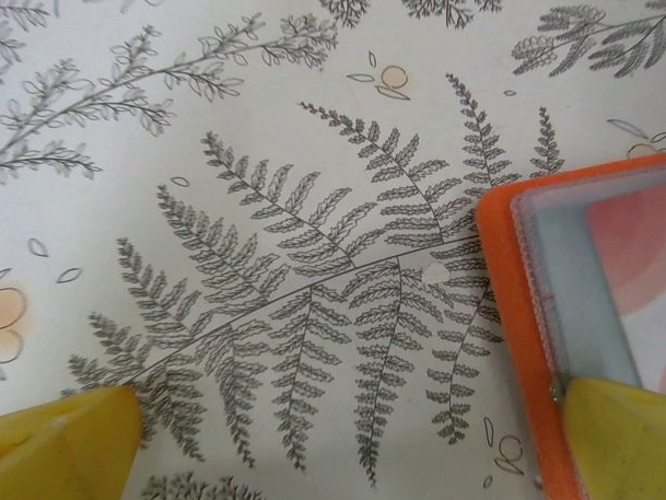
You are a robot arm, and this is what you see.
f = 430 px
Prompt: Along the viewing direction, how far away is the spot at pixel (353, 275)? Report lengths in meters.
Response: 0.114 m

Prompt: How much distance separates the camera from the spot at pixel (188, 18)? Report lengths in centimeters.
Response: 12.9 cm

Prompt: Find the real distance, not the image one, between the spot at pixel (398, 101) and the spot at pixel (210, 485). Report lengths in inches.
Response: 4.5 in

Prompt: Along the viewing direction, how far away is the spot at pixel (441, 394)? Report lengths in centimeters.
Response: 10.8 cm

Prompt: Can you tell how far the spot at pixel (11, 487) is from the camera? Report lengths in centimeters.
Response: 6.2 cm

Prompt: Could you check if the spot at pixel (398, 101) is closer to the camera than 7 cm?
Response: nope

